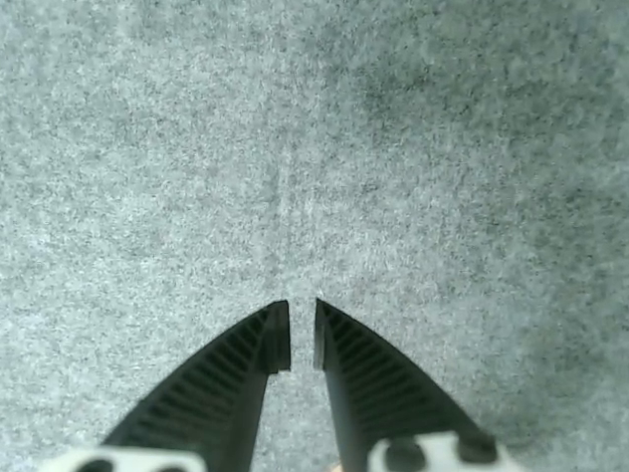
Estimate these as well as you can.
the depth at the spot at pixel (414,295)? 21.9 centimetres
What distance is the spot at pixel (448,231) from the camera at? 20.9 centimetres
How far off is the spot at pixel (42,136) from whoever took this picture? 19.4 centimetres
